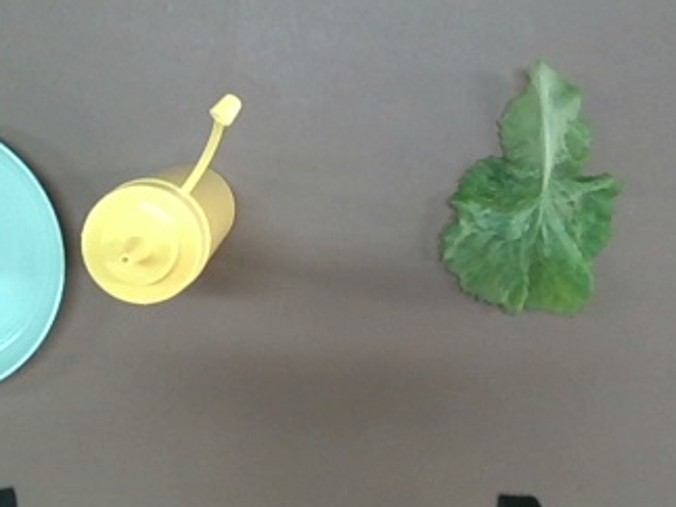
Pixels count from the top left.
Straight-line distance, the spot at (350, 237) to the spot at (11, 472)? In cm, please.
Approximately 30.6 cm.
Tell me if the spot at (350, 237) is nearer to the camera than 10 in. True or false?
False
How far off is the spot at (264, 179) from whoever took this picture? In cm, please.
Looks like 56.7 cm.
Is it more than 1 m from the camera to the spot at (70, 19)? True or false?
False
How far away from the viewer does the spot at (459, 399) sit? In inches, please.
Roughly 23.6 in.
